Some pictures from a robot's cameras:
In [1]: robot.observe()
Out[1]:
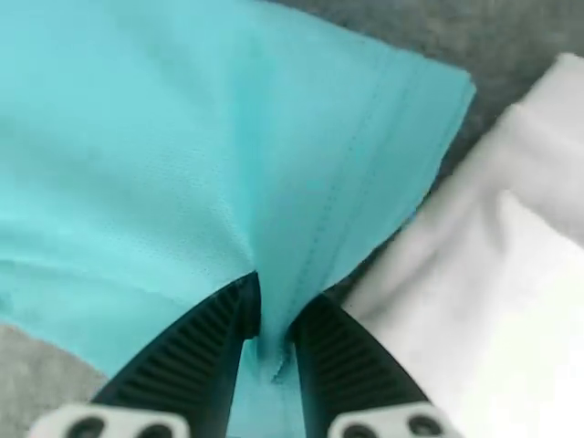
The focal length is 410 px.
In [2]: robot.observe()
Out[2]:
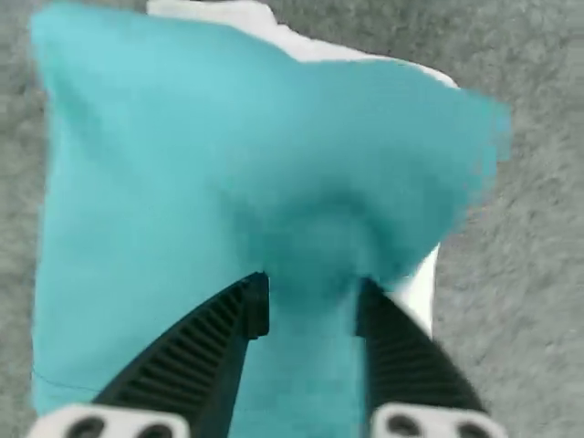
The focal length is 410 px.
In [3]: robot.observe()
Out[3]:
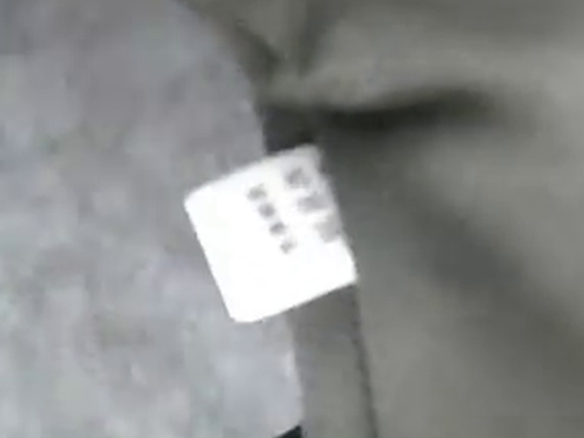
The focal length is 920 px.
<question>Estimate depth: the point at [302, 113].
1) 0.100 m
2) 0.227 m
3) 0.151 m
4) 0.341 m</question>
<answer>1</answer>
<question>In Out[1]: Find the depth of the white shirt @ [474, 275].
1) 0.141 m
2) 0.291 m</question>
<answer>1</answer>
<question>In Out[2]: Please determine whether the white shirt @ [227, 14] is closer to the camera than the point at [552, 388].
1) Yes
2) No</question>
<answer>1</answer>
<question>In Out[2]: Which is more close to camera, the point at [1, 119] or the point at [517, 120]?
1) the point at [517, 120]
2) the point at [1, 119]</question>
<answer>2</answer>
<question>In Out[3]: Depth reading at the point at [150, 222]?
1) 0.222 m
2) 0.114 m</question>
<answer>2</answer>
